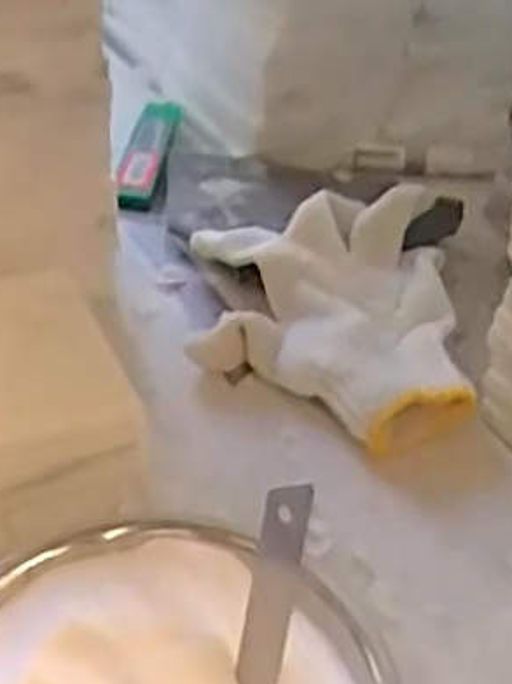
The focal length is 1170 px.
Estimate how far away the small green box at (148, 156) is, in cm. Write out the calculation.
Endpoints: (161, 100), (129, 210)
Actual span ≈ 6.6 cm
Span in pixels = √((161 − 129)² + (210 − 100)²) = 115 px
Depth = focal length × actual span / span in pixels = 1170 × 6.6 / 115 = 67.1 cm
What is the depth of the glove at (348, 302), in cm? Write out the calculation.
Endpoints: (186, 351), (447, 351)
Actual span ≈ 12.3 cm
Span in pixels = 447 − 186 = 261 px
Depth = focal length × actual span / span in pixels = 1170 × 12.3 / 261 = 55.1 cm
